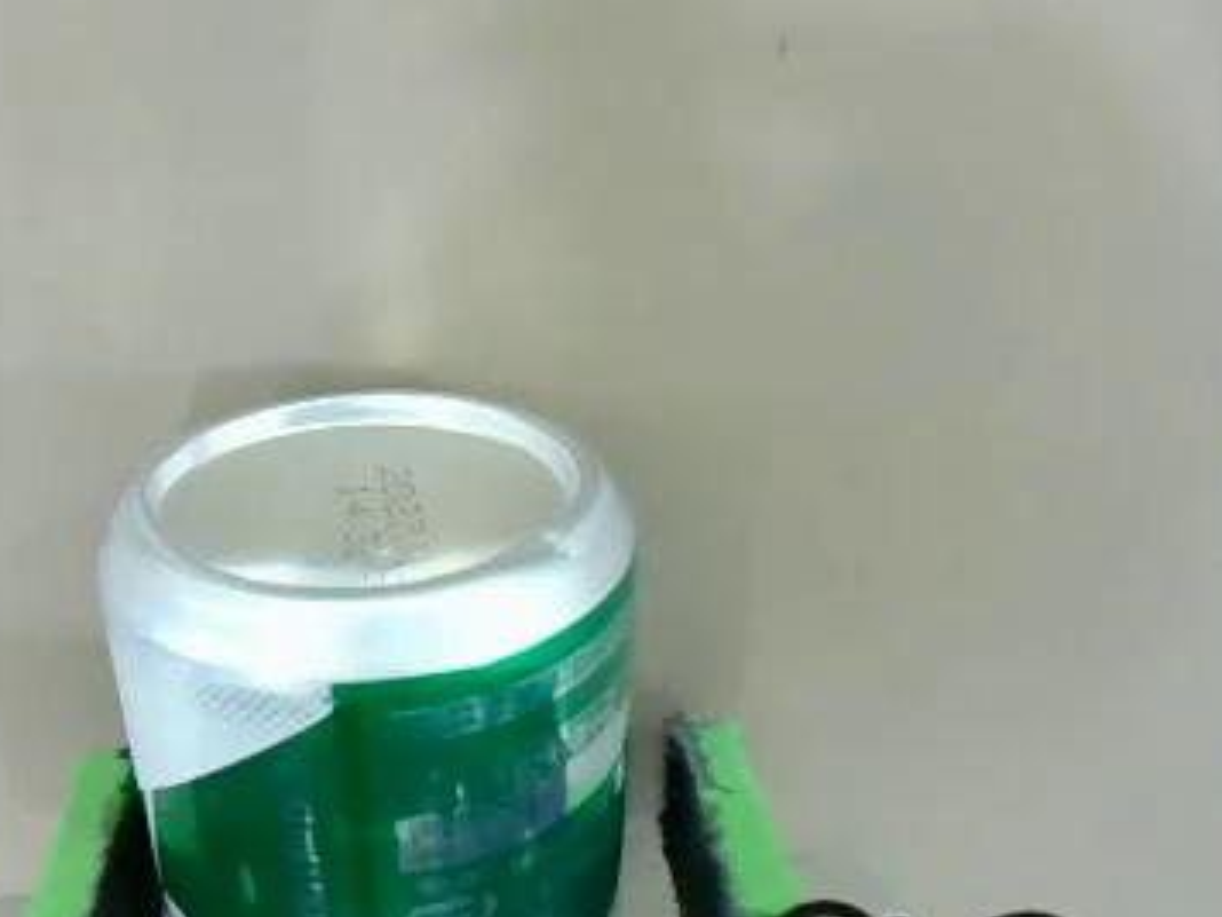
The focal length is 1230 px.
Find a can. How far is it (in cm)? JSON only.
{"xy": [369, 592], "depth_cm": 10.3}
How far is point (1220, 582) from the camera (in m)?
0.151
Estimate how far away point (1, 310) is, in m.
0.145
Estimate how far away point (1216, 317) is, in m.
0.136
